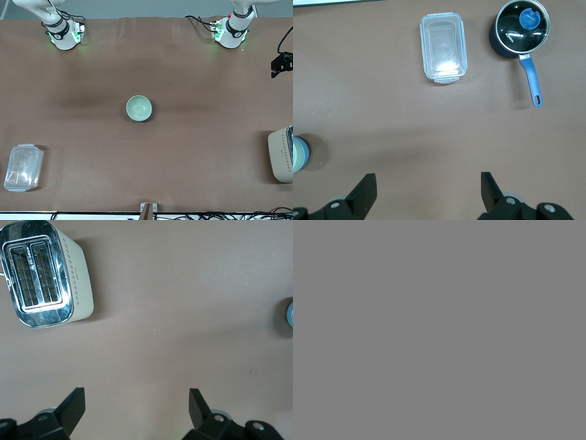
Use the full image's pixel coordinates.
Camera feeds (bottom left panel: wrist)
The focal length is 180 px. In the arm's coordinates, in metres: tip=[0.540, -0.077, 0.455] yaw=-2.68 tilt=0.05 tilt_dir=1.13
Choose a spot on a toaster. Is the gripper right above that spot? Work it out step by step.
Toaster: at (43, 272)
Spot straight below the gripper: (150, 334)
Error right in the image ≈ -0.262 m
Error up in the image ≈ 0.181 m
Image right, in the arm's axes = (cos(yaw), sin(yaw)) = (cos(-2.68), sin(-2.68)) = (-0.895, -0.445)
Image up, in the arm's axes = (-sin(yaw), cos(yaw)) = (0.445, -0.895)
Move = error right × image right + error up × image up = -0.262 × (-0.895, -0.445) + 0.181 × (0.445, -0.895) = (0.315, -0.045) m
New position = tip + move = (0.540, -0.077) + (0.315, -0.045) = (0.855, -0.122) m
Length of the move = √(0.315² + (-0.045)²) = 0.318 m
Lined up (within 0.02 m)? 0.318 ≥ 0.02, so no
